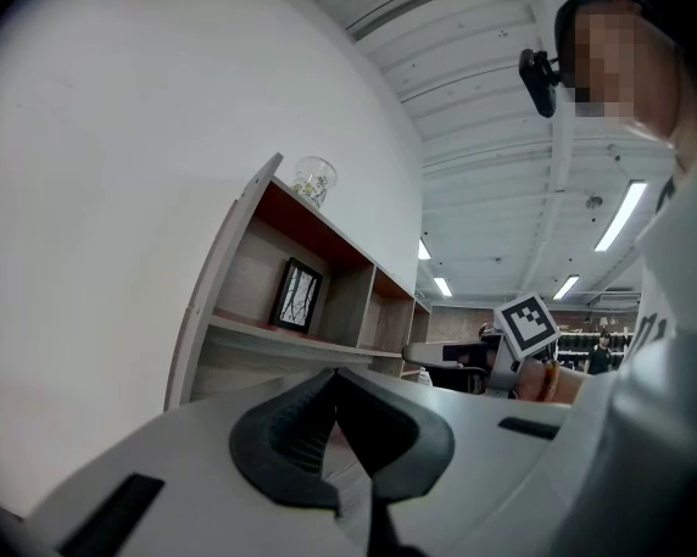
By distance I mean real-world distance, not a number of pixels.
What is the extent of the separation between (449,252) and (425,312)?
296.4cm

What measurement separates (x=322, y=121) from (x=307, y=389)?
71.4 cm

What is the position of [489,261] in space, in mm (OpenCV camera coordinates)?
(2735, -337, 3134)

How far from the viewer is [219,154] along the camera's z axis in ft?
0.912

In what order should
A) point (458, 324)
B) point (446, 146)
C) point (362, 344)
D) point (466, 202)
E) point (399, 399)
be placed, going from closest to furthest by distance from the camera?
point (399, 399) < point (362, 344) < point (446, 146) < point (466, 202) < point (458, 324)

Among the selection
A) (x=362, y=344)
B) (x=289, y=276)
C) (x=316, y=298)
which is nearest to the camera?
(x=289, y=276)

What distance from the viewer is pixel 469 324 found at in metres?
4.719

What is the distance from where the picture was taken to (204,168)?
25.8 centimetres

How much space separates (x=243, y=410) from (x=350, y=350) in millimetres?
338

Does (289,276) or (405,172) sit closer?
(289,276)

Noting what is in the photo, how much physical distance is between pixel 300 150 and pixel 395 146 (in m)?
0.795

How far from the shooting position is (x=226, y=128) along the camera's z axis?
10.96 inches

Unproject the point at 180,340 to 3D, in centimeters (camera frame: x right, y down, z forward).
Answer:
(-27.7, 10.4, 22.8)

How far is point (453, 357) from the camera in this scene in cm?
19.6

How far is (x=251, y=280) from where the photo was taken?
1.112 feet

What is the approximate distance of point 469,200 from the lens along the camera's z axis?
82.10 inches

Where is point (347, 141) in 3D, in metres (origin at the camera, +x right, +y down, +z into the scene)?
(0.005, -0.511, 0.599)

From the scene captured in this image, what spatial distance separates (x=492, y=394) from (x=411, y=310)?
50.6 cm

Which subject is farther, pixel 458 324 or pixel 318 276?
pixel 458 324

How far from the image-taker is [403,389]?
0.078m

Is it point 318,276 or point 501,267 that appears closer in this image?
point 318,276

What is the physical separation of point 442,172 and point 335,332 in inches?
88.56

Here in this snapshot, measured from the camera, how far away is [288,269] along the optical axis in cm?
38.3
